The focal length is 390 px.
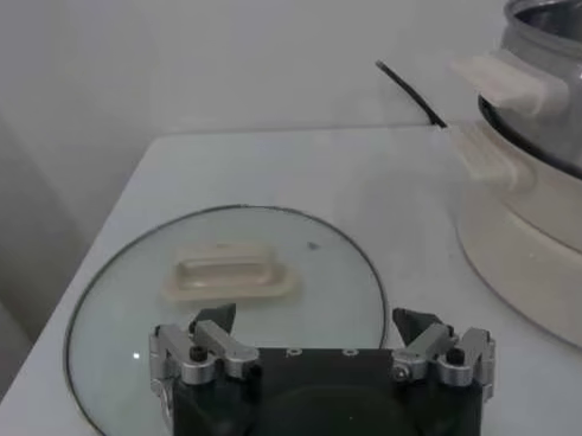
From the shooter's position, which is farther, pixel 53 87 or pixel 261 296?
pixel 53 87

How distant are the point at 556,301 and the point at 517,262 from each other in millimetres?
41

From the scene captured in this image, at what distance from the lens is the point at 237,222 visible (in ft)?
1.472

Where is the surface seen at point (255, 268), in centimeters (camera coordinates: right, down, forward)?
(-3.0, 4.3, 33.3)

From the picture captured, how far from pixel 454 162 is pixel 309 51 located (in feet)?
0.844

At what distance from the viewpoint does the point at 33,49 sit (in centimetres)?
53.3

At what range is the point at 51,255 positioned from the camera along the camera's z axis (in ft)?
2.520

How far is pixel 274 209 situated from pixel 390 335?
20.3cm

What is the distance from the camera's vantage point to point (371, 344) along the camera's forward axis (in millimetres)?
328

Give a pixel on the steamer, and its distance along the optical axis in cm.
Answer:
[577, 154], 25.5 cm

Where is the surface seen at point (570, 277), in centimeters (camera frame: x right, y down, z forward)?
(21.3, 4.6, 29.2)

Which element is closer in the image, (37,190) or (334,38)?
(334,38)

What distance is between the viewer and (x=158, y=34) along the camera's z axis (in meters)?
0.530

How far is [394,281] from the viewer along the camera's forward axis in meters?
0.386

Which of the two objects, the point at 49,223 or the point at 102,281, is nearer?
the point at 102,281

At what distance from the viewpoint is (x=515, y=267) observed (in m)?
0.331

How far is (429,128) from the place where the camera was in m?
0.622

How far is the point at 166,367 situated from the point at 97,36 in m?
0.521

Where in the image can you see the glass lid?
(226, 279)
